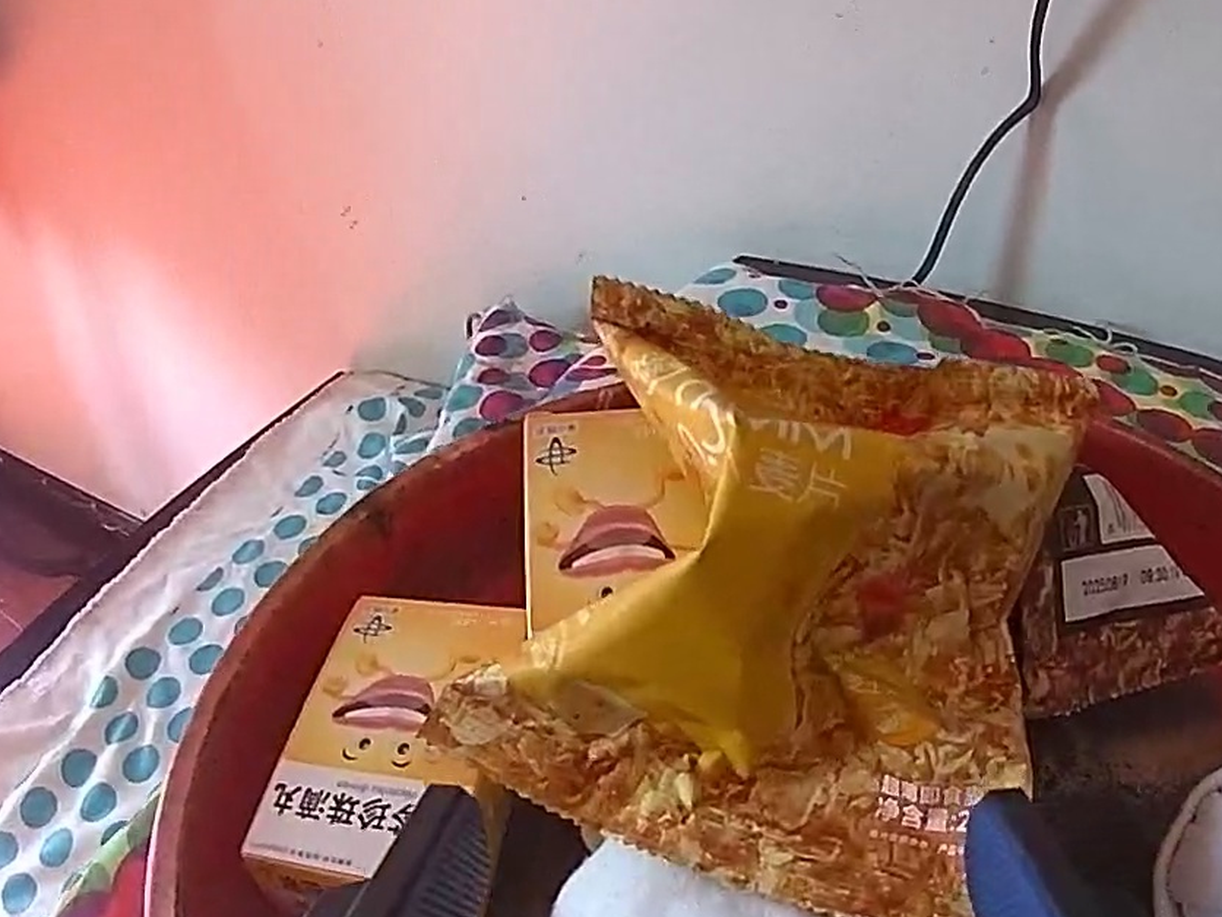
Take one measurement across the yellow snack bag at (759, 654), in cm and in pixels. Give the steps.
Actual size ~ 10.7 cm
Edges: (694, 867), (849, 361)
Apparent size = sqrt((849 - 694)**2 + (867 - 361)**2) = 529 px
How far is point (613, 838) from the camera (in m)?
0.165
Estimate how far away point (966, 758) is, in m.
0.158
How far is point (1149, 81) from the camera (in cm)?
35.3
